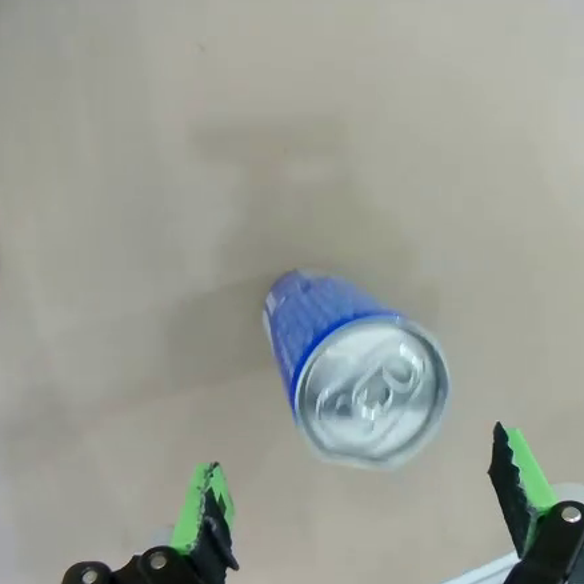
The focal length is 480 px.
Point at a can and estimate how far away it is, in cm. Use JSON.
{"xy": [366, 376], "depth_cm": 15.5}
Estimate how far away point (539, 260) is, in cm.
30.6
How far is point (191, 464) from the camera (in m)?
0.288
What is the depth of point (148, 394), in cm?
27.1
